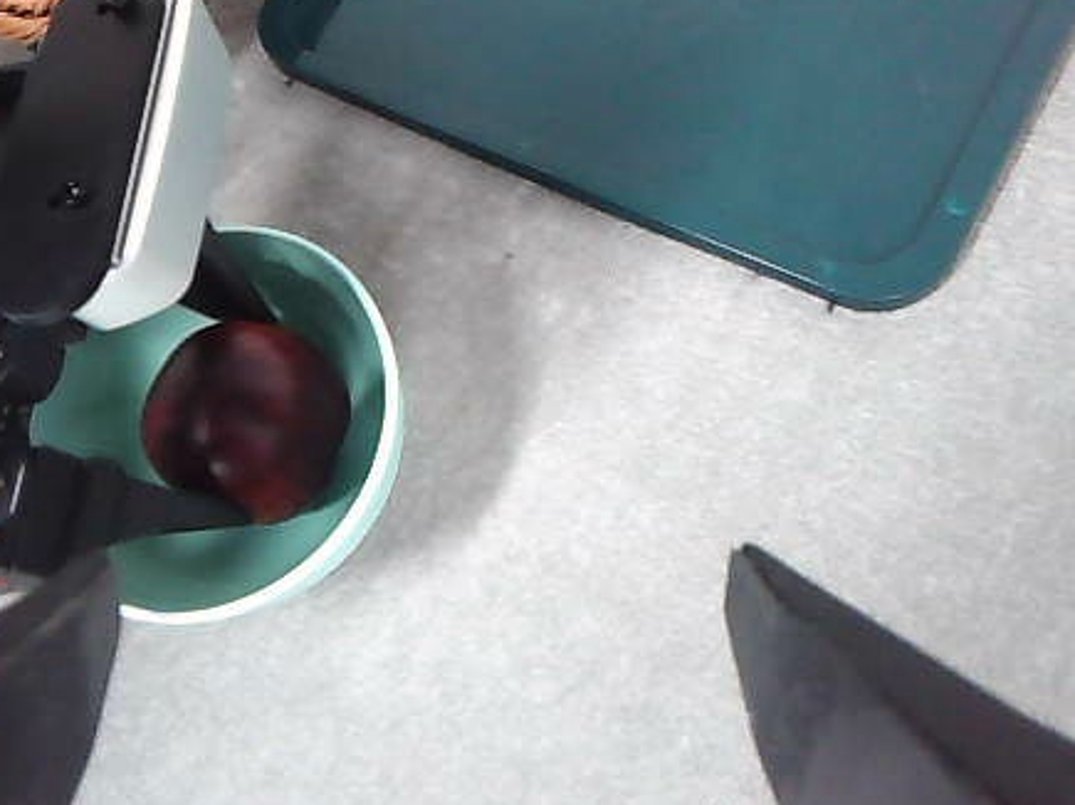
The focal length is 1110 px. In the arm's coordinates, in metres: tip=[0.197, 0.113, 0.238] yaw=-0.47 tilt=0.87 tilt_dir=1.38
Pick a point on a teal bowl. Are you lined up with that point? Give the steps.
Teal bowl: at (191, 579)
Spot straight below the gripper: (657, 759)
Gap right in the picture ≈ -0.123 m
Gap up in the picture ≈ 0.045 m
Picture right, in the arm's axes = (cos(yaw), sin(yaw)) = (cos(-0.47), sin(-0.47)) = (0.892, -0.453)
Picture up, in the arm's axes = (-sin(yaw), cos(yaw)) = (0.453, 0.892)
Move = gap right · picture right + gap up · picture up = -0.123 · (0.892, -0.453) + 0.045 · (0.453, 0.892) = (-0.089, 0.096) m
Goal = tip + move = (0.197, 0.113) + (-0.089, 0.096) = (0.108, 0.209) m
Length of the move = √((-0.089)² + 0.096²) = 0.131 m
Lined up (within 0.02 m)? 0.131 ≥ 0.02, so no
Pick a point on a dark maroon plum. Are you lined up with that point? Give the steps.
Dark maroon plum: at (245, 408)
Spot straight below the gripper: (657, 759)
Gap right in the picture ≈ -0.101 m
Gap up in the picture ≈ 0.089 m
Picture right, in the arm's axes = (cos(yaw), sin(yaw)) = (cos(-0.47), sin(-0.47)) = (0.892, -0.453)
Picture up, in the arm's axes = (-sin(yaw), cos(yaw)) = (0.453, 0.892)
Move = gap right · picture right + gap up · picture up = -0.101 · (0.892, -0.453) + 0.089 · (0.453, 0.892) = (-0.050, 0.125) m
Goal = tip + move = (0.197, 0.113) + (-0.050, 0.125) = (0.147, 0.238) m
Length of the move = √((-0.050)² + 0.125²) = 0.135 m
Lined up (within 0.02 m)? 0.135 ≥ 0.02, so no
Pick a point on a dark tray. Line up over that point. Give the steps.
Dark tray: at (762, 35)
Spot straight below the gripper: (657, 759)
Gap right in the picture ≈ 0.055 m
Gap up in the picture ≈ 0.228 m
Picture right, in the arm's axes = (cos(yaw), sin(yaw)) = (cos(-0.47), sin(-0.47)) = (0.892, -0.453)
Picture up, in the arm's axes = (-sin(yaw), cos(yaw)) = (0.453, 0.892)
Move = gap right · picture right + gap up · picture up = 0.055 · (0.892, -0.453) + 0.228 · (0.453, 0.892) = (0.152, 0.178) m
Goal = tip + move = (0.197, 0.113) + (0.152, 0.178) = (0.349, 0.291) m
Length of the move = √(0.152² + 0.178²) = 0.234 m
Lined up already (within 0.02 m)? 0.234 ≥ 0.02, so no
